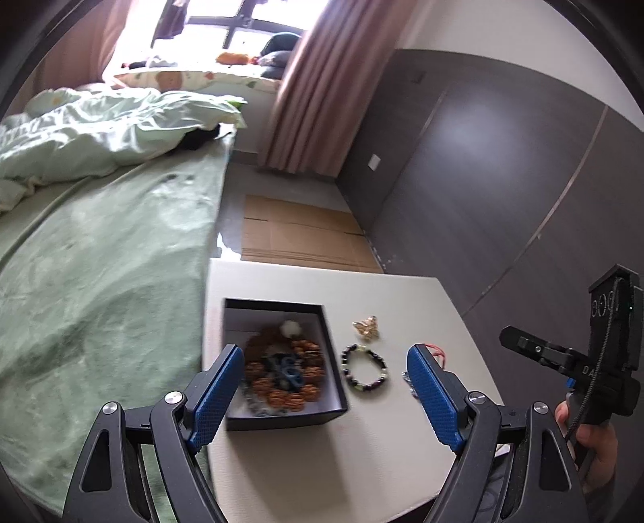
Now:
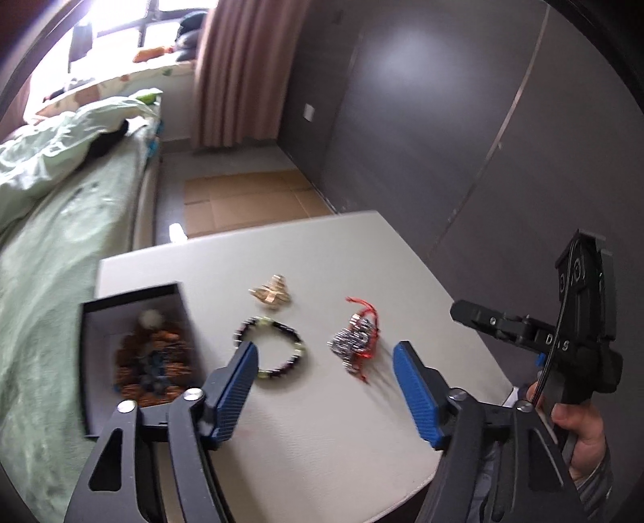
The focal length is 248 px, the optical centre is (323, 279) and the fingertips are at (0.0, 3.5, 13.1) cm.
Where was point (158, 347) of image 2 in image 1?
[293, 352]
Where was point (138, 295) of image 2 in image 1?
[284, 306]
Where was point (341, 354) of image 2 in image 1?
[410, 382]
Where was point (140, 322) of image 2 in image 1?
[281, 329]
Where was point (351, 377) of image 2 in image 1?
[415, 399]
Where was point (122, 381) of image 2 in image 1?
[255, 374]
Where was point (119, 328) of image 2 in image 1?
[243, 327]
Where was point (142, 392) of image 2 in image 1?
[271, 386]
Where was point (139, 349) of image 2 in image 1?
[264, 349]
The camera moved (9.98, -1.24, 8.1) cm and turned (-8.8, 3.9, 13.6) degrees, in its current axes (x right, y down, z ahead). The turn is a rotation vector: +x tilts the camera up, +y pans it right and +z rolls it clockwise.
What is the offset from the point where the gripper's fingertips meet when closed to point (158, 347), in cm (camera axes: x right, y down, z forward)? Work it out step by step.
Match in image 1: (293, 352)
Lens distortion: too large to triangulate
Estimated depth: about 15.5 cm
Right of the camera: about -12.7 cm
Down from the camera: about 5.2 cm
From the fingertips = (right, down, depth) - fingertips = (-12.7, 5.2, 15.5) - (0.0, 3.5, 13.1) = (-12.7, 1.7, 2.4) cm
Is that point where the fingertips would close? no
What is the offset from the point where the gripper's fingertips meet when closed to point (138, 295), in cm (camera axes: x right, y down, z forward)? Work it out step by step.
Match in image 1: (284, 306)
Lens distortion: too large to triangulate
Estimated depth: about 16.3 cm
Right of the camera: about -15.3 cm
Down from the camera: about 1.2 cm
From the fingertips = (right, down, depth) - fingertips = (-15.3, 1.2, 16.3) - (0.0, 3.5, 13.1) = (-15.3, -2.3, 3.2) cm
Is that point where the fingertips would close? no
